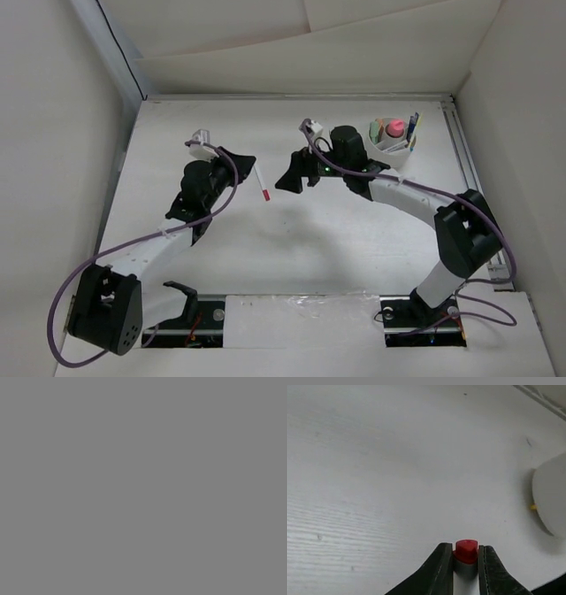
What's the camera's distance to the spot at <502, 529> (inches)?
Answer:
~18.6 in
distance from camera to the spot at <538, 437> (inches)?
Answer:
~25.2 in
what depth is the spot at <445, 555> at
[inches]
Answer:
~4.9 in
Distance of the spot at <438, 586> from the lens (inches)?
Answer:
~3.7 in
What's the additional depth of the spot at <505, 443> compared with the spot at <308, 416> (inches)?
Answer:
~8.3 in
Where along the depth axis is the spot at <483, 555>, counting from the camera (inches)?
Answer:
~4.8 in
